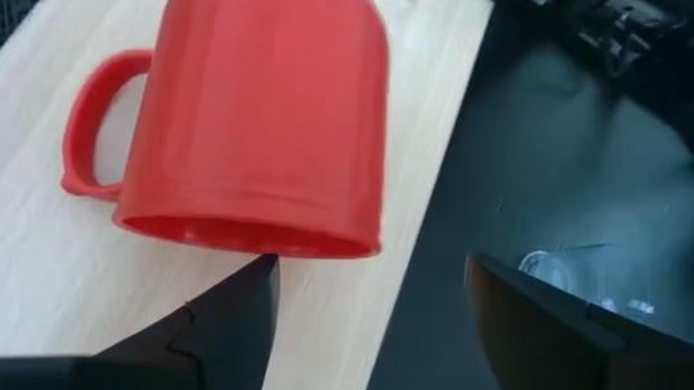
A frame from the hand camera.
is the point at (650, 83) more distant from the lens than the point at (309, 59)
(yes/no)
Yes.
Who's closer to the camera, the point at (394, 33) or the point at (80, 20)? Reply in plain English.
Looking at the point at (394, 33) and the point at (80, 20), the camera sits closer to the point at (80, 20).
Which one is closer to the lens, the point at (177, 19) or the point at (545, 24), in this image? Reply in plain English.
In the comparison between the point at (177, 19) and the point at (545, 24), the closer to the camera is the point at (177, 19).
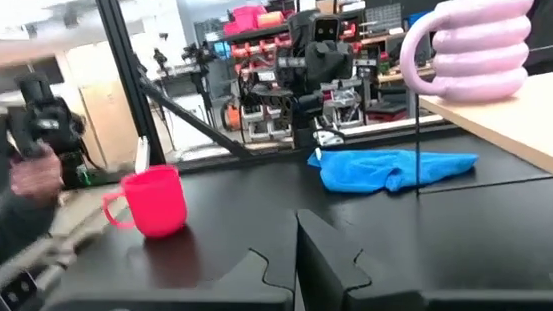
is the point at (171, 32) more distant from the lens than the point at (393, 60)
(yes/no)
Yes.
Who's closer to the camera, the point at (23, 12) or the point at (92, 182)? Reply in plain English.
Looking at the point at (23, 12) and the point at (92, 182), the camera sits closer to the point at (92, 182).
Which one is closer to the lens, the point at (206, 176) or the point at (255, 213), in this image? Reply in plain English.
In the comparison between the point at (206, 176) and the point at (255, 213), the closer to the camera is the point at (255, 213).
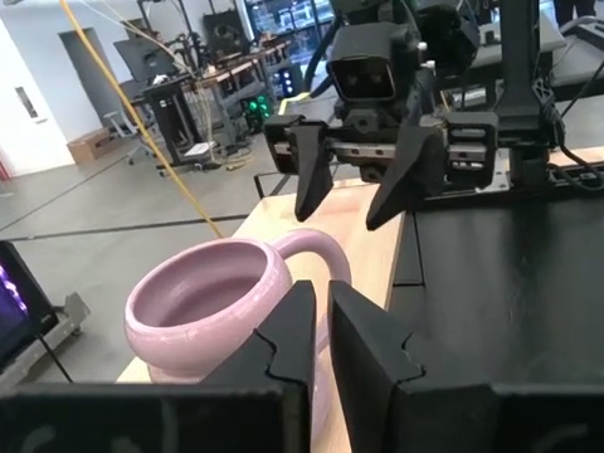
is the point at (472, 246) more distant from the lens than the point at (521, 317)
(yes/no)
Yes.
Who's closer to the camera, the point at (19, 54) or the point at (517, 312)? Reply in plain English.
Looking at the point at (19, 54) and the point at (517, 312), the camera sits closer to the point at (517, 312).
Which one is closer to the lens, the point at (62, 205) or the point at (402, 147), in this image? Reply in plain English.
In the comparison between the point at (62, 205) and the point at (402, 147), the closer to the camera is the point at (402, 147).
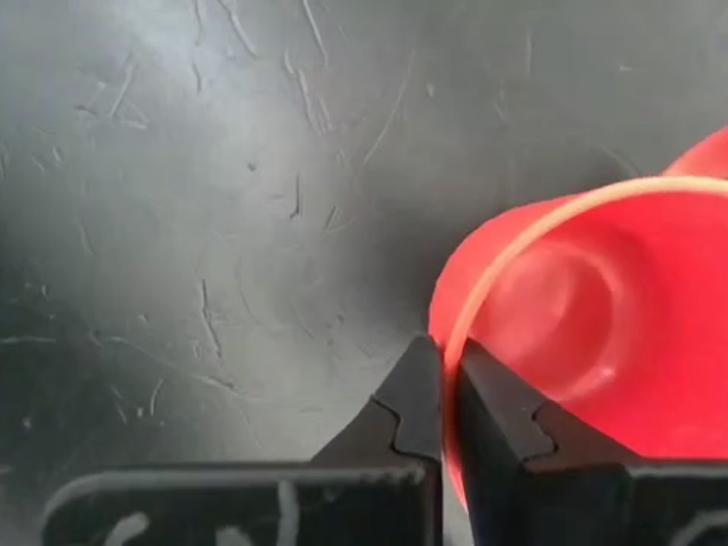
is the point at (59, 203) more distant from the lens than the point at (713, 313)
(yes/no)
Yes.
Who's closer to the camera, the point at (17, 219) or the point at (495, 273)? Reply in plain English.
Looking at the point at (17, 219) and the point at (495, 273), the camera sits closer to the point at (495, 273).
